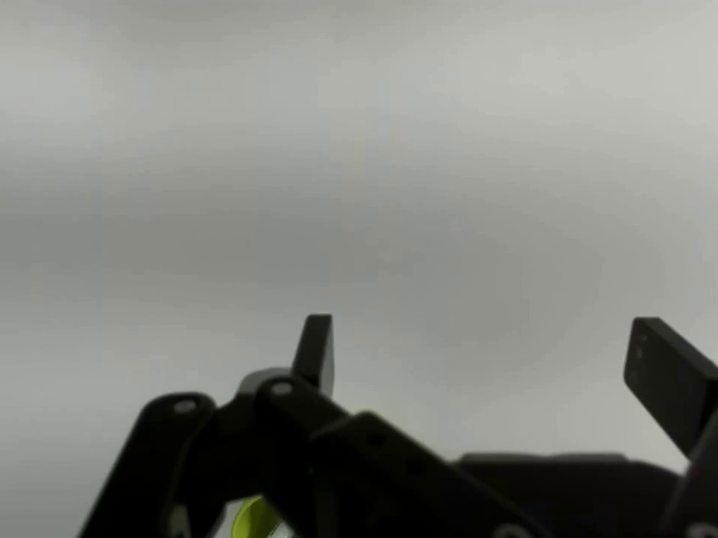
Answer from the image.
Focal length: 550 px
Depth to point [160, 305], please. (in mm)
around 457 millimeters
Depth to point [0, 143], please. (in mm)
around 448 millimeters
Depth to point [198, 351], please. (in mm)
around 461 millimeters
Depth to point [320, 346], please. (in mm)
around 136 millimeters
